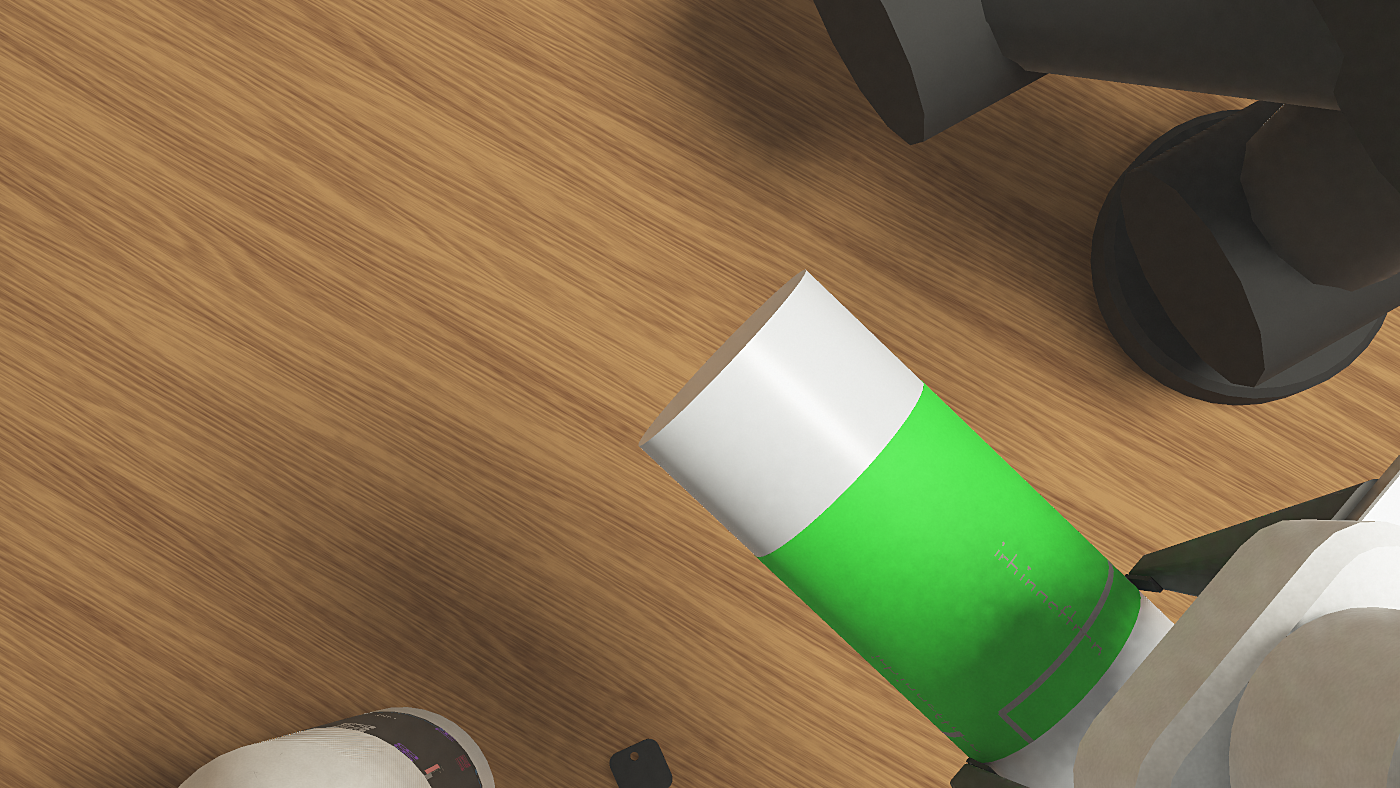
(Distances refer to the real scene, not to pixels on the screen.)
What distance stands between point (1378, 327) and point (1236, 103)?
128 millimetres

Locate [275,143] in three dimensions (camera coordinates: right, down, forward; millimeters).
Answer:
(-202, -119, 846)

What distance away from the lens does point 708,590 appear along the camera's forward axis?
818 mm

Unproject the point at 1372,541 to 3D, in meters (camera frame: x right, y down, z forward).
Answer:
(0.116, 0.025, 0.305)

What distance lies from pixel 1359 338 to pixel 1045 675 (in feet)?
1.460

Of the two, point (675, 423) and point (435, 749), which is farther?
point (435, 749)

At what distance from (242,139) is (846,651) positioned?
37.4 cm

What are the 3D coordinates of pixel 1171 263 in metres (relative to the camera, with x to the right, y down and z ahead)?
(0.197, -0.054, 0.740)

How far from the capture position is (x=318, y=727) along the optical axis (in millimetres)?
660

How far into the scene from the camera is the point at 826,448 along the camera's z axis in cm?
41.1

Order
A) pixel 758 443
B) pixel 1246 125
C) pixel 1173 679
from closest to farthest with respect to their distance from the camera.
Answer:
pixel 1173 679, pixel 758 443, pixel 1246 125

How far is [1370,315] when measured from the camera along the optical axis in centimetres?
71.4

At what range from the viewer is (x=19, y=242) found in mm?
840

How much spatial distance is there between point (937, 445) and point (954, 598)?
0.036 metres

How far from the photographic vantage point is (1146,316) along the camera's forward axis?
79.8cm

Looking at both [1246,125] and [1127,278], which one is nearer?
[1246,125]

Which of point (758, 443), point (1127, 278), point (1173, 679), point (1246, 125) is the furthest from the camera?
point (1127, 278)

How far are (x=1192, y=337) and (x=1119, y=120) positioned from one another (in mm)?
135

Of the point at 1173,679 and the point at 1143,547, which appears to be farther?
the point at 1143,547

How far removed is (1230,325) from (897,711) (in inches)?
9.18

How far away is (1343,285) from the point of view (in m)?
0.684

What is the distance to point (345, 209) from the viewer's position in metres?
0.842

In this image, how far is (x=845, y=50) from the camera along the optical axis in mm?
712
